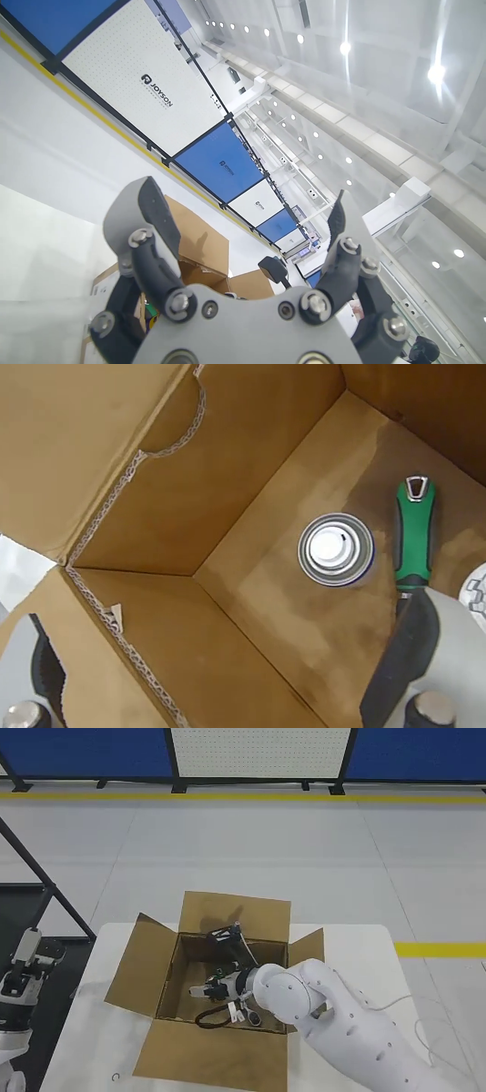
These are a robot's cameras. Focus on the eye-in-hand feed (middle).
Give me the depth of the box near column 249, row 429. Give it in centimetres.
25.1 centimetres.
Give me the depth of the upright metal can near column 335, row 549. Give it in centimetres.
19.7 centimetres.
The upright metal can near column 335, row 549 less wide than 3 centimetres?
Nope.
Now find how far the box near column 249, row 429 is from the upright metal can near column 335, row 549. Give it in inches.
4.5 inches.
